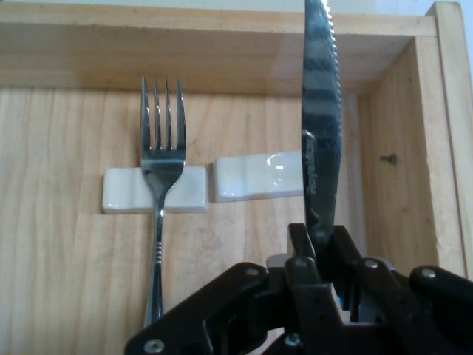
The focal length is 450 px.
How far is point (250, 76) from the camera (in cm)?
33.9
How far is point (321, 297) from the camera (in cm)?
11.3
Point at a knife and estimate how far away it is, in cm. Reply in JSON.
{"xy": [321, 78], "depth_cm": 16.6}
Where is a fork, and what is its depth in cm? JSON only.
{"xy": [163, 162], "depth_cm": 32.7}
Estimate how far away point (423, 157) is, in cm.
27.8
